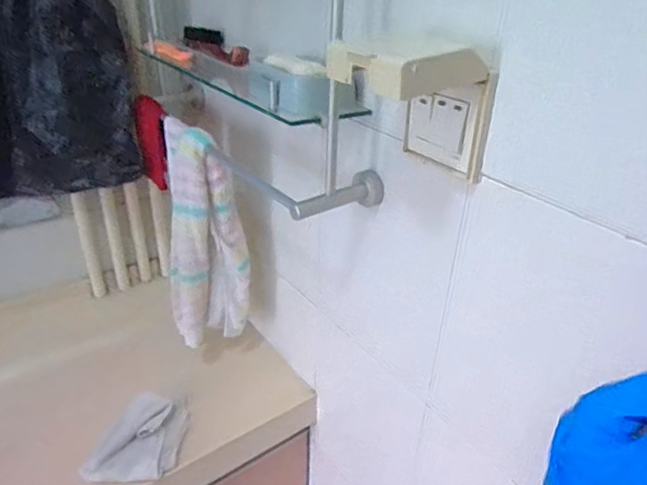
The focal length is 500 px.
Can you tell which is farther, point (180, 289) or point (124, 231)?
point (124, 231)

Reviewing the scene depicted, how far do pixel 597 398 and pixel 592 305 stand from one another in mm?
352

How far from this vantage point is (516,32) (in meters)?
0.423

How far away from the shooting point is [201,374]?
101.0 centimetres

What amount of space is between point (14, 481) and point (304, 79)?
0.741m

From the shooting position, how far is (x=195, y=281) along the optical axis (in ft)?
2.878

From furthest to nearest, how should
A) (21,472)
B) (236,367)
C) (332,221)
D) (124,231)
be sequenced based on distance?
(124,231) > (236,367) > (21,472) > (332,221)

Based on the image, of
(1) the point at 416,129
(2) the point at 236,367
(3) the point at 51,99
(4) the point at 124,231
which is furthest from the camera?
(4) the point at 124,231

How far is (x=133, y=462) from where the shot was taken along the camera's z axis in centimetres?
79.3

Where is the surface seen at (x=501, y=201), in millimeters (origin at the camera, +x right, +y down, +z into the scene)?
(176, -40, 484)

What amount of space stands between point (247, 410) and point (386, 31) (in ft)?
2.660

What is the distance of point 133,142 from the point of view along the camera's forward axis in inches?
39.25

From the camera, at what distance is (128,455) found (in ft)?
2.646

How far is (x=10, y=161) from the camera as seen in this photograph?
983 millimetres

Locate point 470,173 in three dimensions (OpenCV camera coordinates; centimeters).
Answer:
(14.1, -6.6, 47.1)

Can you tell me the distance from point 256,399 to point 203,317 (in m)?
0.256

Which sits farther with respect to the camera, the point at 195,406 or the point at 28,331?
the point at 28,331

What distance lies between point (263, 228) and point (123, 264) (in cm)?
48.0

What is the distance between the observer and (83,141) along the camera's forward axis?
97.3 centimetres

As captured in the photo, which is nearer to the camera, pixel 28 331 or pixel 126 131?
pixel 126 131

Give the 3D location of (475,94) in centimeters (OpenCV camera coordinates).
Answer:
(13.6, -13.2, 43.6)

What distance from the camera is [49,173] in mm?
1019

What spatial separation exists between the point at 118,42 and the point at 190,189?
0.323 m
